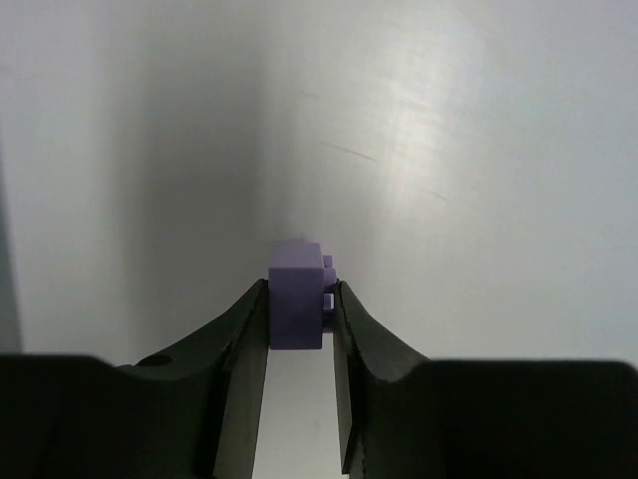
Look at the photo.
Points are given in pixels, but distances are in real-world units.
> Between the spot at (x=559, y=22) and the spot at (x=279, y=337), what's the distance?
around 6.4 in
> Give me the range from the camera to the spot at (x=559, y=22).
around 6.0 in
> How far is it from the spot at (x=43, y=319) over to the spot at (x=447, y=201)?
around 8.0 in
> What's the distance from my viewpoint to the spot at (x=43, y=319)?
around 7.5 in
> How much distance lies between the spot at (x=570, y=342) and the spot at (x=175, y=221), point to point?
around 8.0 in
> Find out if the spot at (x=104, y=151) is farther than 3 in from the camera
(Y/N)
Y
